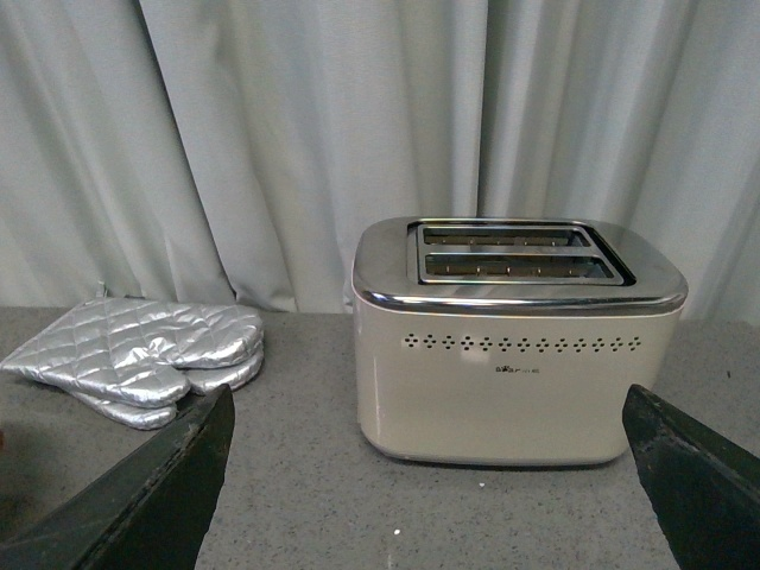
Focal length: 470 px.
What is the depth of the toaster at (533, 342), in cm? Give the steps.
Real span ≈ 23.1 cm
Opposite edges: (355, 338), (667, 346)
Span in pixels = √((667 - 355)² + (346 - 338)²) = 312 px
Depth = focal length · real span / span in pixels = 470 · 23.1 / 312 = 34.8 cm
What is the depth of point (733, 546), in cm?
7.3
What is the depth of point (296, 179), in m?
0.569
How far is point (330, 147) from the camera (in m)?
0.510
